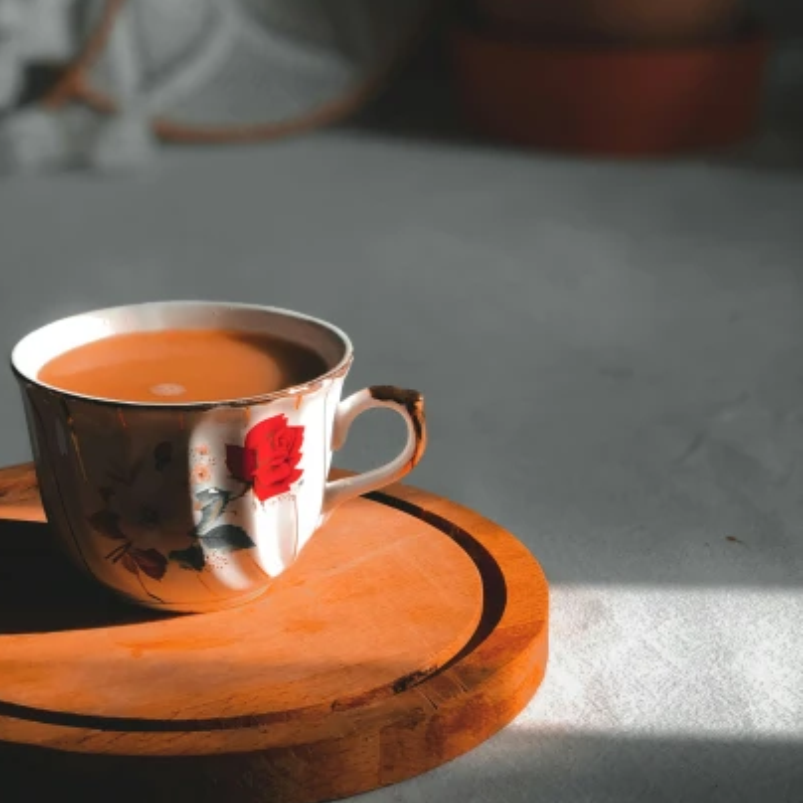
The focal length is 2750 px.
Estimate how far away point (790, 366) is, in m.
0.955
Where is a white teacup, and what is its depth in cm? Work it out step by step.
Location: (199, 462)
Opposite edges: (40, 474), (422, 442)
Apparent size = √((422 − 40)² + (474 − 442)²) = 383 px
Real size ≈ 9.7 cm
Depth = focal length × real size ÷ apparent size = 2750 × 9.7 ÷ 383 = 69.6 cm
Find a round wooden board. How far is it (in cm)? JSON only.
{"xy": [193, 686], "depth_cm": 67.8}
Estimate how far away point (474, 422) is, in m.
0.898
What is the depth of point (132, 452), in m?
0.690
